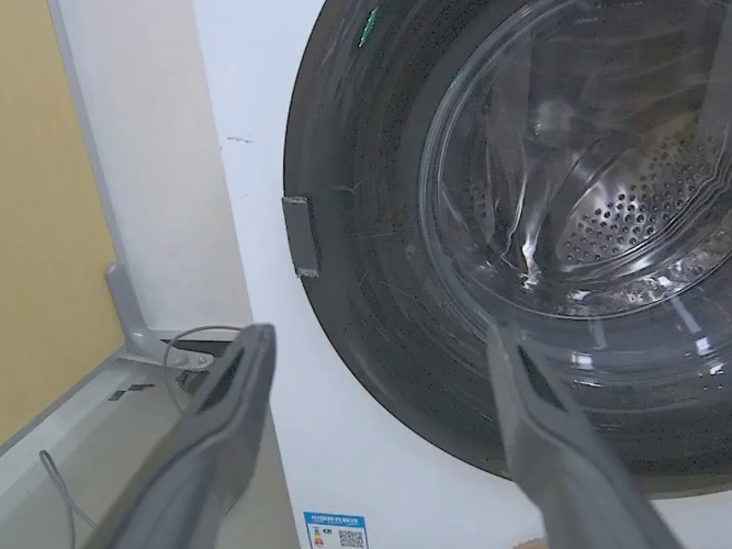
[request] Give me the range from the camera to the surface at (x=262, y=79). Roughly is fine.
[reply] 16 inches.
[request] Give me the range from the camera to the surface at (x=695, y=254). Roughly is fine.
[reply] 17 inches.
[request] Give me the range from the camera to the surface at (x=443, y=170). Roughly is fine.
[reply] 17 inches.
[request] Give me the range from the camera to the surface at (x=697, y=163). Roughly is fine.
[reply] 16 inches.
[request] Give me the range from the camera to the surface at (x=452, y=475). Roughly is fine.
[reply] 20 inches.
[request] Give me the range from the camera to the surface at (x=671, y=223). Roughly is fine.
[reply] 17 inches.
